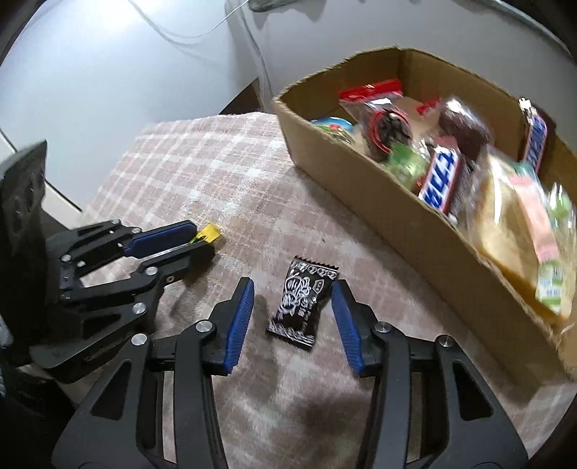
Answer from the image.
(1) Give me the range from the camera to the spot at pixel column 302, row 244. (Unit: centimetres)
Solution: I'd say 14.4 cm.
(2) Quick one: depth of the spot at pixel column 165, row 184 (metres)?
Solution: 0.215 m.
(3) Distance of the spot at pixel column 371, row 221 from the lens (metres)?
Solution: Maybe 0.127 m.
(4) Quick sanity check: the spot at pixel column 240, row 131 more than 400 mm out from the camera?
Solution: No.
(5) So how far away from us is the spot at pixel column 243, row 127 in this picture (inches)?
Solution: 8.8 in or so.
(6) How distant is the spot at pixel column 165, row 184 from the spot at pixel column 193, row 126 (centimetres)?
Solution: 10.0 cm
